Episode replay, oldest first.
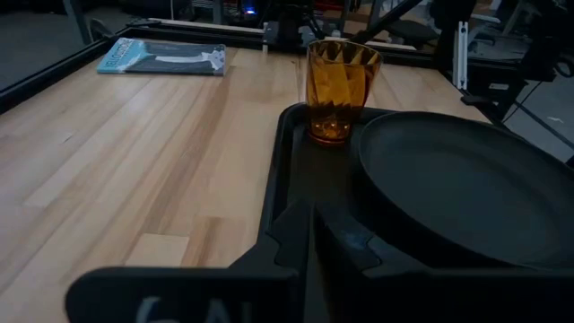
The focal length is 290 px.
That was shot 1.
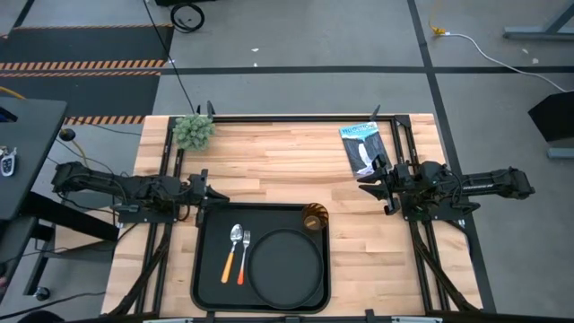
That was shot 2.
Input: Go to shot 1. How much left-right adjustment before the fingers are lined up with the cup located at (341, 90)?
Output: right: 50 millimeters
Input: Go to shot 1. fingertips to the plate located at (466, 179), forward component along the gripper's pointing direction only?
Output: approx. 249 millimeters
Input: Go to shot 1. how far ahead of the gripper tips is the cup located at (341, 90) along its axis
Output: approx. 258 millimeters
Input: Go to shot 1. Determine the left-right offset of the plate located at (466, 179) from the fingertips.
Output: right: 219 millimeters
